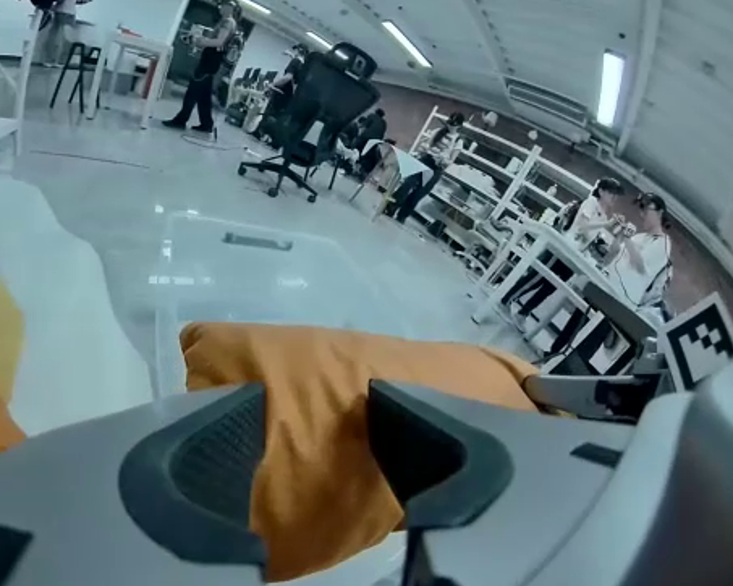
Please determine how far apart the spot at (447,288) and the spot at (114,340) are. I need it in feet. 6.5 feet
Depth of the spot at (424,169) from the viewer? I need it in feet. 6.8 feet
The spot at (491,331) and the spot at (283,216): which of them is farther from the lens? the spot at (491,331)
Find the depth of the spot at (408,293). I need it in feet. 4.7 feet
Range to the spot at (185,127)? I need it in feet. 5.9 feet
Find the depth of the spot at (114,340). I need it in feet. 0.7 feet
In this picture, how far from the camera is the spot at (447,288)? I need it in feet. 6.4 feet
